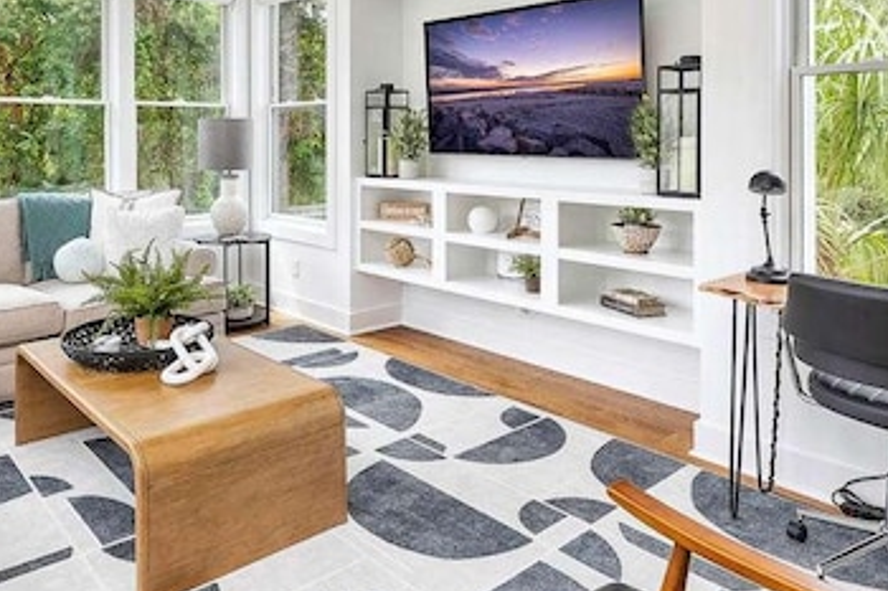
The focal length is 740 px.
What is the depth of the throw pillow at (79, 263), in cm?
409.0
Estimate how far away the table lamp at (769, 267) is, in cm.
257.8
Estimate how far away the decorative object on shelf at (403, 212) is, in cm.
469.9
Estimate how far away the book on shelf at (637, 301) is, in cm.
349.6
